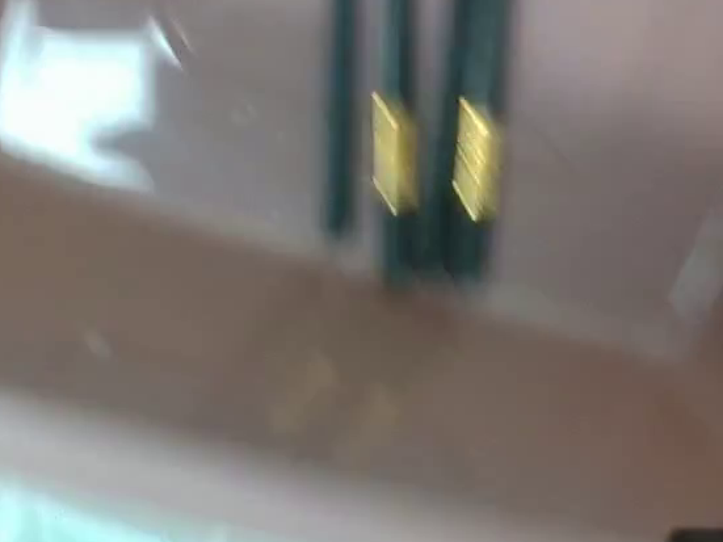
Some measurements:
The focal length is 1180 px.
How far away from the viewer does point 263,291 sit?
(A) 50.6 cm (B) 23.0 cm
Answer: B
Give me the range from the camera to point 59,267.
(A) 12.5 cm (B) 21.2 cm
Answer: B
what is distance between point 155,480 and point 698,168
(A) 8.8 cm (B) 14.3 cm (C) 5.4 cm
Answer: B
Along the viewing direction, how far away is point 155,480?
(A) 34.3 cm (B) 65.5 cm (C) 9.4 cm (D) 17.9 cm
Answer: D
Quick check: how far is point 501,462 from point 263,291?
(A) 6.1 cm (B) 1.4 cm (C) 2.9 cm
Answer: A
Point 242,4 is how far from the camera?
(A) 24.5 cm (B) 16.7 cm (C) 36.0 cm
Answer: A
Tell me whether point 501,462 is closer to the camera than point 698,168.
(A) No (B) Yes
Answer: B
